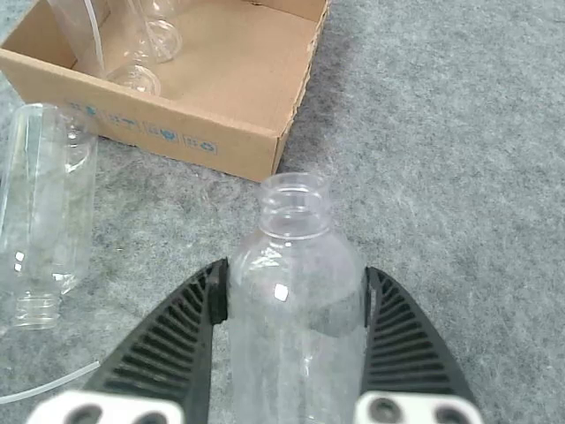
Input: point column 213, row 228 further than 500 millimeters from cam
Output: no
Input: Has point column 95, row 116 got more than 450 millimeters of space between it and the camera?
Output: no
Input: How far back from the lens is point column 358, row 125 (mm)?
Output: 276
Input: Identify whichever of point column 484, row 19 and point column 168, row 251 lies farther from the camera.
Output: point column 484, row 19
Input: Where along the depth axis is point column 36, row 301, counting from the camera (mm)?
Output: 212
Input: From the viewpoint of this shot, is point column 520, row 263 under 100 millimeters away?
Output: no
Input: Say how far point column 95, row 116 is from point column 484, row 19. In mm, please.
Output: 309
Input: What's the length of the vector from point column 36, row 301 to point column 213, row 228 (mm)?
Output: 99
